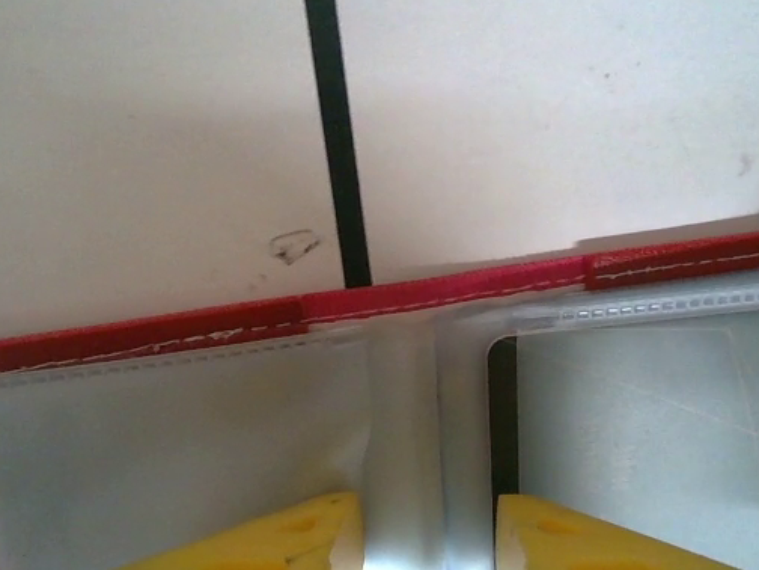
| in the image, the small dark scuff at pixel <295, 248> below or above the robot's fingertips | above |
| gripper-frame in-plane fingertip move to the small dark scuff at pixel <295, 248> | 0.02 meters to the left / 0.04 meters up |
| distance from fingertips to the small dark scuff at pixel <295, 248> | 0.05 meters |
